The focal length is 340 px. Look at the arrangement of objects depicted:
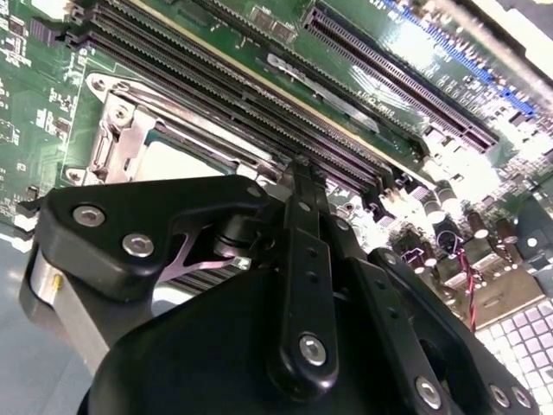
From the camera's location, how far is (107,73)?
5.38 inches

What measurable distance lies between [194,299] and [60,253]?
29mm

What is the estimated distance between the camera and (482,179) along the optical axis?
157 millimetres

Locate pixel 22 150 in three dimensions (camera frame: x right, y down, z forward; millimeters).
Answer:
(-123, -27, 165)

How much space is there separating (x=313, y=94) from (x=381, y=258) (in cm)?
5.9

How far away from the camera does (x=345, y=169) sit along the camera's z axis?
160 millimetres

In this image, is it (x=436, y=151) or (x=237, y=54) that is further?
(x=436, y=151)

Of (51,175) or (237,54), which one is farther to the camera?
(51,175)

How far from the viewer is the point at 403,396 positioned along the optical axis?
2.41 inches

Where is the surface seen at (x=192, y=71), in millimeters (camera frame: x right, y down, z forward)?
(-32, -51, 130)

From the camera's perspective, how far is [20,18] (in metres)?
0.126

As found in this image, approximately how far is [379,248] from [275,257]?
0.046m

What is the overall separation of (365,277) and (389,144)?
55 mm

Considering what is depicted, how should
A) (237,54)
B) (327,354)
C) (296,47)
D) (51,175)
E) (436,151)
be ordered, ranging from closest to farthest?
(327,354) → (237,54) → (296,47) → (436,151) → (51,175)

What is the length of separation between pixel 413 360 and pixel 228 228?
61 millimetres

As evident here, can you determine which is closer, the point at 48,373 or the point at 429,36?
the point at 429,36

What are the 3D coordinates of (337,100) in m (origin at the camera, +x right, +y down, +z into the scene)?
(0.022, -0.038, 0.123)

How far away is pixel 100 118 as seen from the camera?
0.146 meters

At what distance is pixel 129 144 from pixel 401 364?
0.135 metres

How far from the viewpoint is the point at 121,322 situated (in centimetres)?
6.7

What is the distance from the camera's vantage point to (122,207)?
0.079 m

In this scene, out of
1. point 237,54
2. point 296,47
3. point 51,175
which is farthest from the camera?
point 51,175

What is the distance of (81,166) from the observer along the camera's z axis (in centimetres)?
16.8
